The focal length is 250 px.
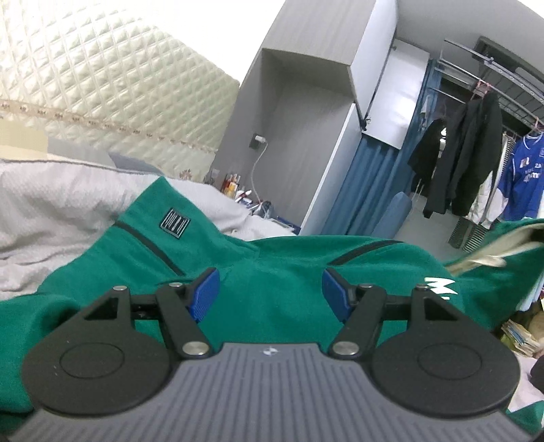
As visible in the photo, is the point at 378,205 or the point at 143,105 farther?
the point at 378,205

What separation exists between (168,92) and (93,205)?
1.996 ft

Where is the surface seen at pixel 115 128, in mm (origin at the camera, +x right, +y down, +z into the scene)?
(-479, -273, 647)

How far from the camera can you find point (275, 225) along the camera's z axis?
736 mm

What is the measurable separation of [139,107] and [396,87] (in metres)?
2.19

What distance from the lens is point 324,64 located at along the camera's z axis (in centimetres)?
108.2

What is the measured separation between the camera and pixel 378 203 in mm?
2104

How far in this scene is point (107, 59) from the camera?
50.7 centimetres

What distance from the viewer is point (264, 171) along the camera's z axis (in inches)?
61.28

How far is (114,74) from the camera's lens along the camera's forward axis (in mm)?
552

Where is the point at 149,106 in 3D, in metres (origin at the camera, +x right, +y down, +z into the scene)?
(-0.405, -0.366, 0.722)

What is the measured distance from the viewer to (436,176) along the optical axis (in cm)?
123.5

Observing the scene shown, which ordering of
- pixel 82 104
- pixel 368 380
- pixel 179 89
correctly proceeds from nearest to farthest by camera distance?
pixel 368 380
pixel 82 104
pixel 179 89

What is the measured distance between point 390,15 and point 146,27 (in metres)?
1.67

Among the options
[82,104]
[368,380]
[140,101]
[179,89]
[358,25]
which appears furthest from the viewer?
[358,25]

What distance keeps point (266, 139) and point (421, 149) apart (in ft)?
3.89

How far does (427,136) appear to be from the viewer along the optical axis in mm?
1626

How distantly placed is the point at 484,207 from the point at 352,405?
1888 millimetres

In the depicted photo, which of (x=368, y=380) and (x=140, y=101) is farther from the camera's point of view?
(x=140, y=101)

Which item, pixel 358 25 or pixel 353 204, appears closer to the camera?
pixel 358 25

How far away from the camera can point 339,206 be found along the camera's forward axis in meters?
2.25

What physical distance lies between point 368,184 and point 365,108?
0.74m

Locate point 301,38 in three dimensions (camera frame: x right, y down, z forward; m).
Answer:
(0.153, -0.892, 1.045)
